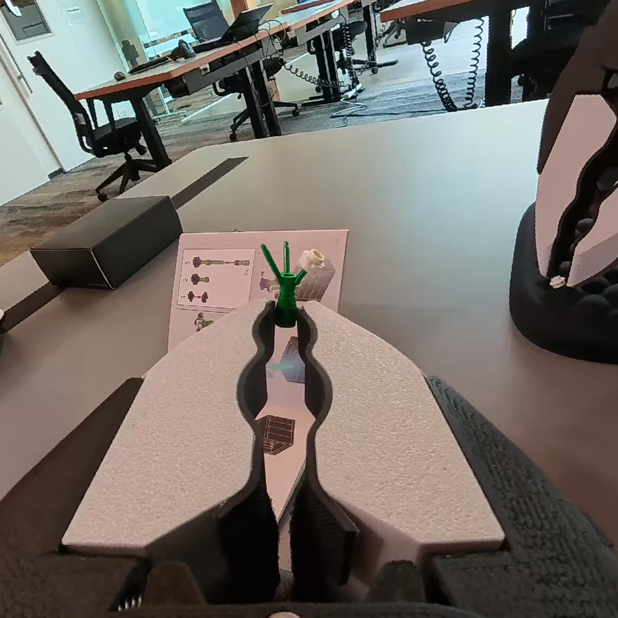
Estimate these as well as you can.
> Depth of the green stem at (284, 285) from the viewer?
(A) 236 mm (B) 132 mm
(B) 132 mm
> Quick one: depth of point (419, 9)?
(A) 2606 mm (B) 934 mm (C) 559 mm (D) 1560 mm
(D) 1560 mm
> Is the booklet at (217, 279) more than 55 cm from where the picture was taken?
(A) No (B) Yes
(A) No
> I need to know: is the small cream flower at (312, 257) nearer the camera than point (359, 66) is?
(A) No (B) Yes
(B) Yes
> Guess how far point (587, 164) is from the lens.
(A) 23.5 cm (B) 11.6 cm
(A) 23.5 cm
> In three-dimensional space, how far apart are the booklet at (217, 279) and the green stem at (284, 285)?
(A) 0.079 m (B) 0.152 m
(B) 0.152 m
